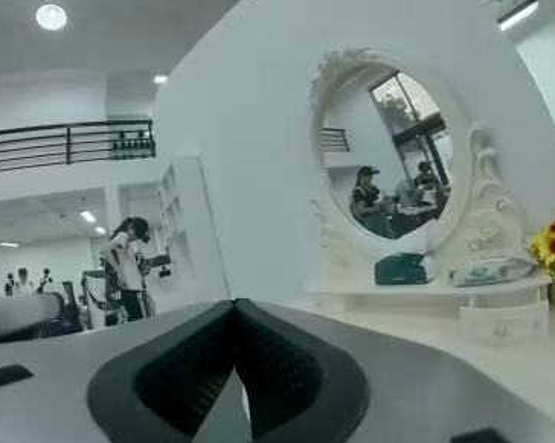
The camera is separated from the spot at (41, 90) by 8.8 feet.
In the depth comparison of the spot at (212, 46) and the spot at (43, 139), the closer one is the spot at (212, 46).
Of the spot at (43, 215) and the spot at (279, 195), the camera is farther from the spot at (43, 215).
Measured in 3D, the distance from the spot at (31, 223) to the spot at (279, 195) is 16.5 feet.
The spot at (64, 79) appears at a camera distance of 9.6 feet.
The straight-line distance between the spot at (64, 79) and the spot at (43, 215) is 9.5 feet.
